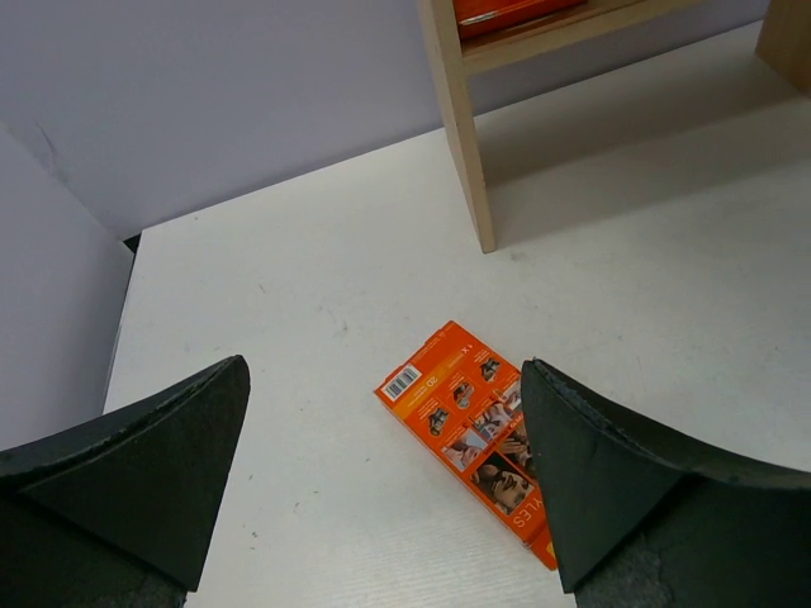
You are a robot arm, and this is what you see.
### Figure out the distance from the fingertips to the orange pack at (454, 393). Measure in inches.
The distance separating the orange pack at (454, 393) from the fingertips is 11.0in.

